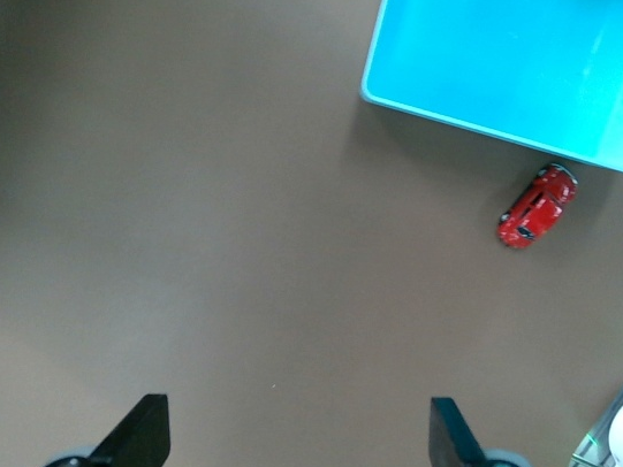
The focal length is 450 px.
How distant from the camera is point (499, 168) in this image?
0.48 meters

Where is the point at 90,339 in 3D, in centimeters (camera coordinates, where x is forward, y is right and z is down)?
(47.6, -23.3, 11.3)

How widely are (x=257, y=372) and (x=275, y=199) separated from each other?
0.638 feet

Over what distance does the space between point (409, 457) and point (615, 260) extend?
0.34 metres

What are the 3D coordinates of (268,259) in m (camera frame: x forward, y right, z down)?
(0.475, -0.045, 0.028)

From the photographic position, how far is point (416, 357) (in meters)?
0.51

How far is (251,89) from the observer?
43.8 cm

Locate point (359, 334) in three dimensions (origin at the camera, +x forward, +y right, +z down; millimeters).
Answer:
(500, 55, 114)

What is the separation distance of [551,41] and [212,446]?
56.9 cm

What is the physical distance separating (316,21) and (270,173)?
15.1cm

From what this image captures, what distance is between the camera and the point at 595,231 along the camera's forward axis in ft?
1.59

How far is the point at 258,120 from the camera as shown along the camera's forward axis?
0.45 meters

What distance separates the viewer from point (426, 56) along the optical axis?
1.409ft

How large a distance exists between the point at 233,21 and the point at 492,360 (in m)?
0.47

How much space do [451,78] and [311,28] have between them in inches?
5.71

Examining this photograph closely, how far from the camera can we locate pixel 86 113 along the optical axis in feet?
1.44

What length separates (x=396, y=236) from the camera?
48.3cm

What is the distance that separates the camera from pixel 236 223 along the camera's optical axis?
46.5cm
